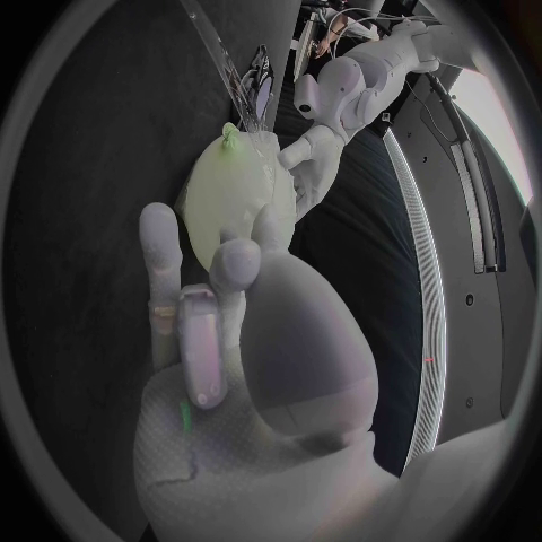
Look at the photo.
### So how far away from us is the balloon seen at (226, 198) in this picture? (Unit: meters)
0.133 meters.

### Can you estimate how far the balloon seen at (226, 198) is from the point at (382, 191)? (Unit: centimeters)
176.3 centimeters.

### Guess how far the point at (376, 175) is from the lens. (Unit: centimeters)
129.6 centimeters.

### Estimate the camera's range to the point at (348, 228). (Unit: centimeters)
97.4 centimeters.

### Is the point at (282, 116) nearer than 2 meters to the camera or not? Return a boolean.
True

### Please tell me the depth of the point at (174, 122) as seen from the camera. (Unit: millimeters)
106 millimeters.

